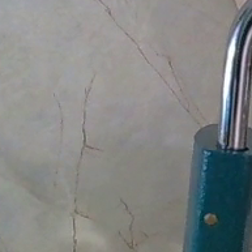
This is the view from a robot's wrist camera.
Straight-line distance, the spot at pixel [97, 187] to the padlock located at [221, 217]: 5 cm.
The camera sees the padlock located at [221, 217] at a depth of 7 cm.
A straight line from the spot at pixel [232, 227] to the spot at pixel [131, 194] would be 4 cm long.
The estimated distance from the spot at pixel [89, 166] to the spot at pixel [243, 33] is 6 cm.
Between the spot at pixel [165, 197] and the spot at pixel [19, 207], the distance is 3 cm.
